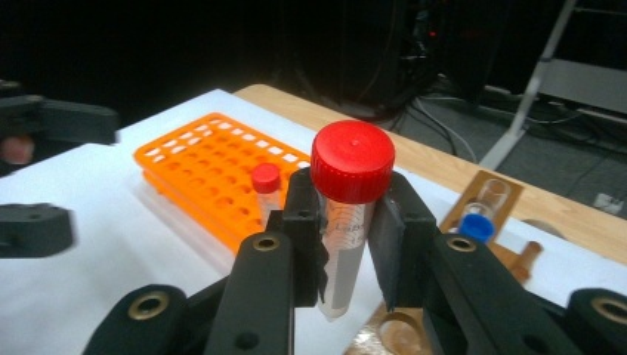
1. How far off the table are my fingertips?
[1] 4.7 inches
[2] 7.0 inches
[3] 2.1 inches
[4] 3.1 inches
[2] 7.0 inches
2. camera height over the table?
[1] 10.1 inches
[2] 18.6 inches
[1] 10.1 inches
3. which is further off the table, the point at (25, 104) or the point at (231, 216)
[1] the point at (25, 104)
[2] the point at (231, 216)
[1] the point at (25, 104)
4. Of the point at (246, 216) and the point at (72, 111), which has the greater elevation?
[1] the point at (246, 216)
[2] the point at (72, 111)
[2] the point at (72, 111)
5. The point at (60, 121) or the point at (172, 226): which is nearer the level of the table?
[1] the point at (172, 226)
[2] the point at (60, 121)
[1] the point at (172, 226)
